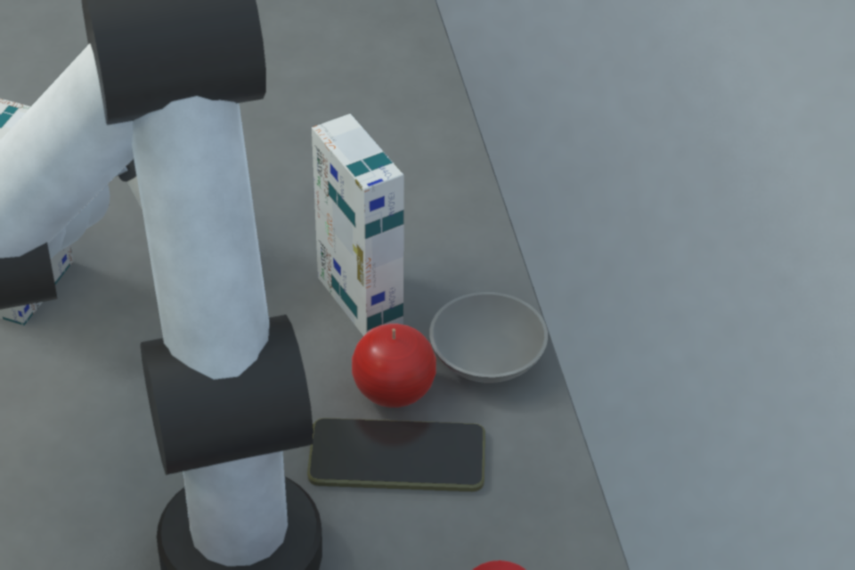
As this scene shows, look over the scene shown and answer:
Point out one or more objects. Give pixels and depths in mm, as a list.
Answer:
- box [358,223]: 1572 mm

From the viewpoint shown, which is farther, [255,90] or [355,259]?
[355,259]

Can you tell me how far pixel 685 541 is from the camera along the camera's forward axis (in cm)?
233.2

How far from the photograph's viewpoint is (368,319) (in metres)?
1.639

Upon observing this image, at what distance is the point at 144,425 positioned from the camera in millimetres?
1584

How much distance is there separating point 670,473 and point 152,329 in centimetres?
95.0

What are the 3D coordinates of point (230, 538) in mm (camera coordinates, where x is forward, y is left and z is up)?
(1414, 148, -190)

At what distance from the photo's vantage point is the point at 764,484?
94.44 inches

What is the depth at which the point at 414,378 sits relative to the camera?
1561 millimetres

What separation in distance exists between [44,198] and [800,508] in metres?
1.344

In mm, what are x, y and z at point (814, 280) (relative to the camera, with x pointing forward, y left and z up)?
(2666, -547, 7)

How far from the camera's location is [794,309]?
8.609ft

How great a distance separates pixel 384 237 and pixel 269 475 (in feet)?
0.914

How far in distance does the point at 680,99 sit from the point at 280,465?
5.526ft

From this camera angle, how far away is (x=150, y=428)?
1.581 meters

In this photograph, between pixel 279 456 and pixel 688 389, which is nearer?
pixel 279 456

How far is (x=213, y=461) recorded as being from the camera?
4.375ft

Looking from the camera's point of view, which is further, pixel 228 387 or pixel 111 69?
pixel 228 387
